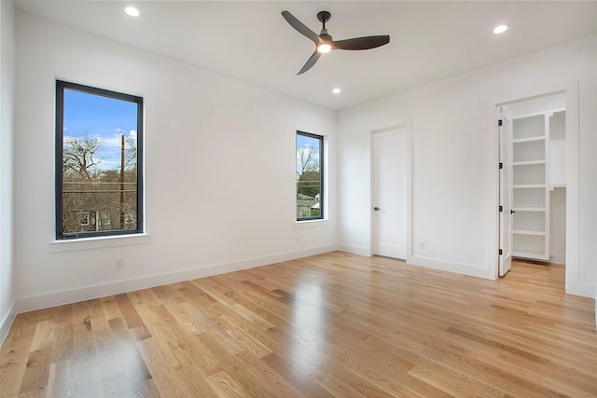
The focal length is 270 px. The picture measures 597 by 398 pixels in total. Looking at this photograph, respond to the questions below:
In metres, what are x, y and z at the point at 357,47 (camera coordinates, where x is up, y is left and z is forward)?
(1.50, -0.58, 2.67)

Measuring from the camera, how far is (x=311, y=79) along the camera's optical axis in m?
4.15

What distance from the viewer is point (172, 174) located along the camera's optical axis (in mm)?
3510

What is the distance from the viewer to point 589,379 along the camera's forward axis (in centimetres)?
166

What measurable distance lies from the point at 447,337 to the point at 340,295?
45.8 inches

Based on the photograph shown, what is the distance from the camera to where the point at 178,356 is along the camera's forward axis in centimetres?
192

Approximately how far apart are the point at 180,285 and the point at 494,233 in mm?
4218

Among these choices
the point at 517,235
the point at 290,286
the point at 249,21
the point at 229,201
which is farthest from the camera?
the point at 517,235

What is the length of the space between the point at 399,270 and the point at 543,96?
2.91 m

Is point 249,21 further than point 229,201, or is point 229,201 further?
point 229,201

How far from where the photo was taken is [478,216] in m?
3.82

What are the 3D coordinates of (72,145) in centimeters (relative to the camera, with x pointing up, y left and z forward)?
(59, 251, 300)

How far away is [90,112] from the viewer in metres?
3.12

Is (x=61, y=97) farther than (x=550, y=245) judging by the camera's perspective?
No

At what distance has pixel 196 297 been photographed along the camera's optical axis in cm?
303

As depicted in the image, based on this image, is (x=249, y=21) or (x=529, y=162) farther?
(x=529, y=162)

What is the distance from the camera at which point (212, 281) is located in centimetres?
359

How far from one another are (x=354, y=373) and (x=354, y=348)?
29cm

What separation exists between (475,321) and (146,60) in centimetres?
458

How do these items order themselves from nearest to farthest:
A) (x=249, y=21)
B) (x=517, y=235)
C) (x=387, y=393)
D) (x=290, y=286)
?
(x=387, y=393), (x=249, y=21), (x=290, y=286), (x=517, y=235)

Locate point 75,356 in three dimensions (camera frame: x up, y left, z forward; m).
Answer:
(-1.12, 1.58, 1.92)

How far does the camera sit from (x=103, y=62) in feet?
10.0

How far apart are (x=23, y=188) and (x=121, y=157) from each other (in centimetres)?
94
